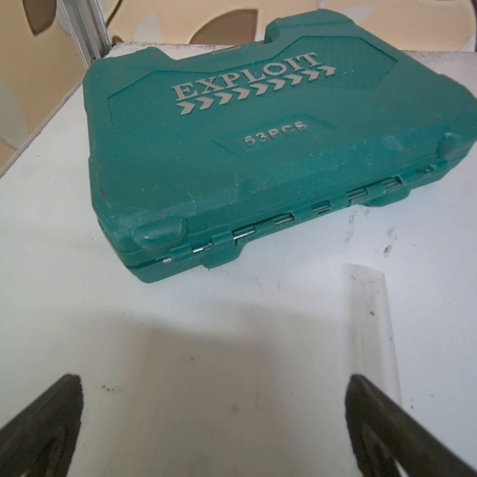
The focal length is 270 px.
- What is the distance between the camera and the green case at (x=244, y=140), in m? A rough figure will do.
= 0.15
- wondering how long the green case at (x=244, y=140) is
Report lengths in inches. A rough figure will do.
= 9
